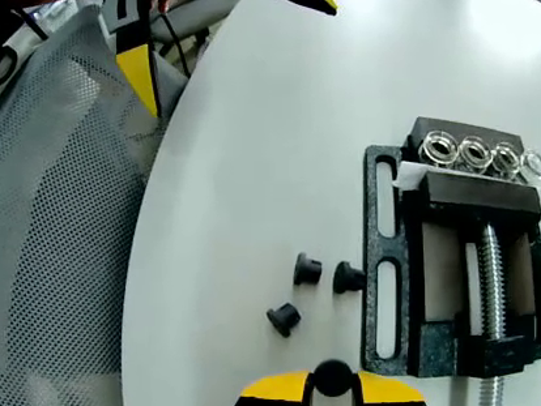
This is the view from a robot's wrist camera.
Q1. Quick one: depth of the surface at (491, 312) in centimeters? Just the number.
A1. 9.7

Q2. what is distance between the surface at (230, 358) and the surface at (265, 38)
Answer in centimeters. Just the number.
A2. 32.3

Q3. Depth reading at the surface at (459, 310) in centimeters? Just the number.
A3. 11.4

